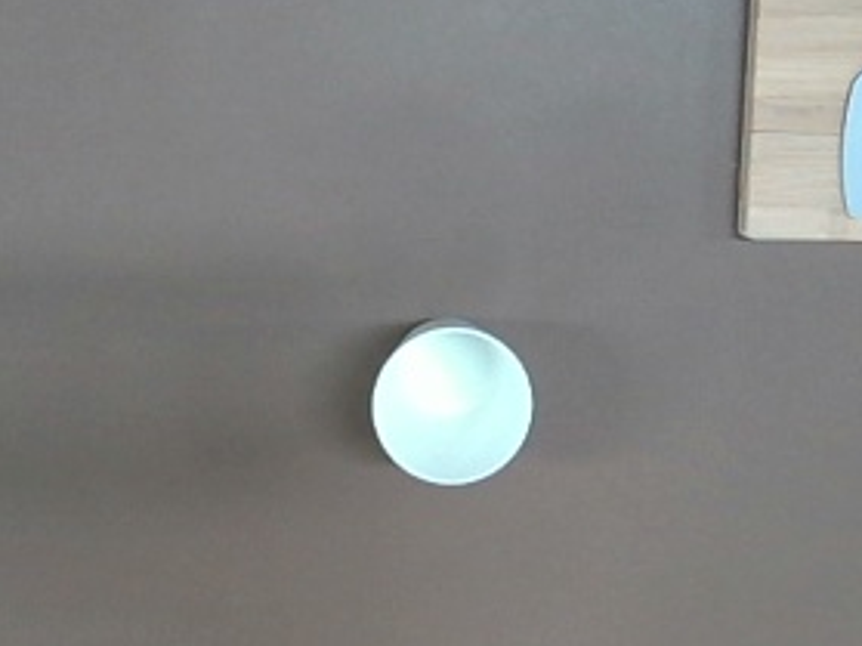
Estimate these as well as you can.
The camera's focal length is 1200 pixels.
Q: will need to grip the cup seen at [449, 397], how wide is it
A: 8.0 centimeters
